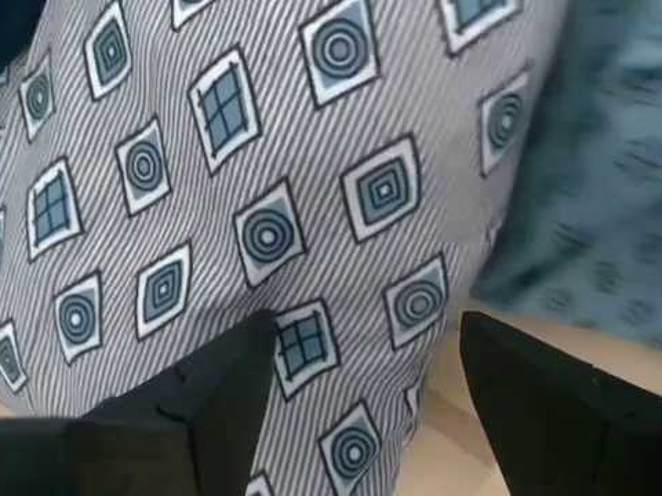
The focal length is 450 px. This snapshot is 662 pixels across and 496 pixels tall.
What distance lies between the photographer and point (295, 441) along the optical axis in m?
0.102

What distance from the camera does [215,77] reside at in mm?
94

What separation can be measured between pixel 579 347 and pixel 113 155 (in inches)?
6.38

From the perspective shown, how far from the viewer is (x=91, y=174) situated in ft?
0.399

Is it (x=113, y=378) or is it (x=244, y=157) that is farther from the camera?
(x=113, y=378)

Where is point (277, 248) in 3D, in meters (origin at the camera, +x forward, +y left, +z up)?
(0.096, 0.011, 0.000)

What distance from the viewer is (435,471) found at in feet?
0.537

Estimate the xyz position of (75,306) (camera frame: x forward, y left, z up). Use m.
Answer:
(0.124, 0.072, -0.016)

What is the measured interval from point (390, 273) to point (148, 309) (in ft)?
0.195

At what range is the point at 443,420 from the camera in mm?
164

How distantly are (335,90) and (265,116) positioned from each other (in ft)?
0.051

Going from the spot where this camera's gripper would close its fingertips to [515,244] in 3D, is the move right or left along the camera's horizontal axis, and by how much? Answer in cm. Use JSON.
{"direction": "right", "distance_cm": 4.4}

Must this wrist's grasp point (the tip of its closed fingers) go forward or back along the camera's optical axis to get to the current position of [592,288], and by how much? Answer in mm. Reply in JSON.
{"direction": "forward", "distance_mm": 21}

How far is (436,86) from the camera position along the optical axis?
0.288 ft

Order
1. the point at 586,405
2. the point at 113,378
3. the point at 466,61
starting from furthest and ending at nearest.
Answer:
the point at 113,378, the point at 466,61, the point at 586,405

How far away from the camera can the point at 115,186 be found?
118 mm

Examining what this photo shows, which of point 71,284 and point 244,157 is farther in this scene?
point 71,284

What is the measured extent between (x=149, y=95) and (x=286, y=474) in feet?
0.308

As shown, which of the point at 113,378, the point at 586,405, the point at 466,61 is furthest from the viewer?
the point at 113,378

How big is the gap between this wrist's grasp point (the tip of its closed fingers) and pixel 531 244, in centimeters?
5.6

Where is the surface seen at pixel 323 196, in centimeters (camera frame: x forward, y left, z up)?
(9.3, 0.2, 1.1)

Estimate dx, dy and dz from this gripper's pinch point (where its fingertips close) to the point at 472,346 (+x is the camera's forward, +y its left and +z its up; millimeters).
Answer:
(-11, -20, -3)

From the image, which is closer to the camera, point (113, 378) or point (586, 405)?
point (586, 405)

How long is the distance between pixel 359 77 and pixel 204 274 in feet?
0.178

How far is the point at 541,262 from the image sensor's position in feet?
0.432

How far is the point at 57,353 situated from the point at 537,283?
0.470ft

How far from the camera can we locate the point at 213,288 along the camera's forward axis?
0.100 m
